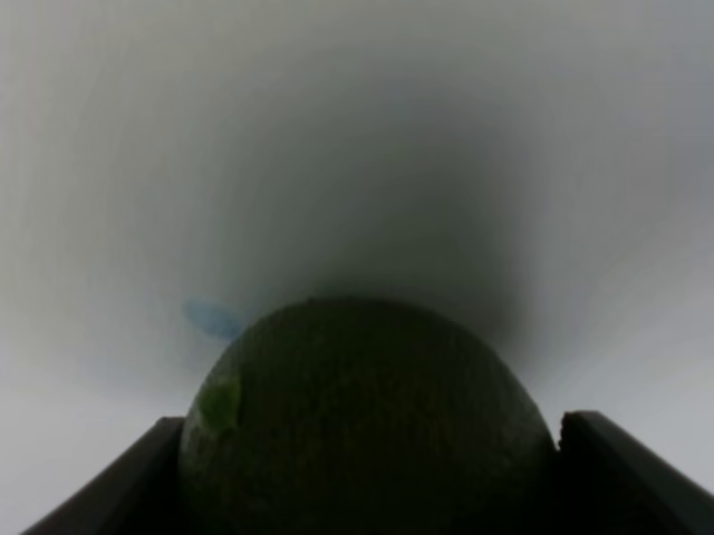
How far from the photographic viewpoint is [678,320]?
0.151 metres

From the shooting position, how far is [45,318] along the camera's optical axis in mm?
142

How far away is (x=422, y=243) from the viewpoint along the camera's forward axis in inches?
5.28

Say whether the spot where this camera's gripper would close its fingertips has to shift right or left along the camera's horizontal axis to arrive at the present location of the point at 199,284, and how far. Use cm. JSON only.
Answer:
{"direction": "left", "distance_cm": 3.7}

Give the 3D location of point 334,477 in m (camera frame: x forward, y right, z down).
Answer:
(0.090, -0.004, 0.027)

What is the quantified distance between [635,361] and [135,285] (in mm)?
113

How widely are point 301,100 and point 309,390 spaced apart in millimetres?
50

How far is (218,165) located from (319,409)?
0.051 m

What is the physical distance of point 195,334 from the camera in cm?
14.7

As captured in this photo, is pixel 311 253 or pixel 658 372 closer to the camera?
pixel 311 253

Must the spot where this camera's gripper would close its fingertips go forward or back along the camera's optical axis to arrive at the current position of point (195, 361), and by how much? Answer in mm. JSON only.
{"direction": "forward", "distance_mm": 28}

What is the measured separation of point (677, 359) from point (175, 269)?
114 mm

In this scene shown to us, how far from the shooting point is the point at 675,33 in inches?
4.38

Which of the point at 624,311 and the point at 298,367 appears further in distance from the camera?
the point at 624,311

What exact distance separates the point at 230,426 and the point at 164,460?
1.3 centimetres

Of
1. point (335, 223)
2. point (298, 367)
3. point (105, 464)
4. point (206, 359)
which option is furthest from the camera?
point (105, 464)

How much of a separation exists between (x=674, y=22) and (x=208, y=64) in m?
0.076

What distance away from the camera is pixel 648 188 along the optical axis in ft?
0.425

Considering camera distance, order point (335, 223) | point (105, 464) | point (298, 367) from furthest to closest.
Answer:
point (105, 464) > point (335, 223) > point (298, 367)

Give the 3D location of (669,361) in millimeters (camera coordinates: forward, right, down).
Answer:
(158, 71, 21)

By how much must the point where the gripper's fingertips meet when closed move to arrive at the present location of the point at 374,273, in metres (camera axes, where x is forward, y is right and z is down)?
(0.014, -0.001, -0.030)

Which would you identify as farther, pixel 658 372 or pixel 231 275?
pixel 658 372

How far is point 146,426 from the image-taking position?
0.535 feet

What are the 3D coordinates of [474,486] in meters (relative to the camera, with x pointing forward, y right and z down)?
(0.093, 0.015, 0.029)

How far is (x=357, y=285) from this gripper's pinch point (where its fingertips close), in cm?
3.2

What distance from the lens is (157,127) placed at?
11.7 cm

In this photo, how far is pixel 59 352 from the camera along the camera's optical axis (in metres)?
0.148
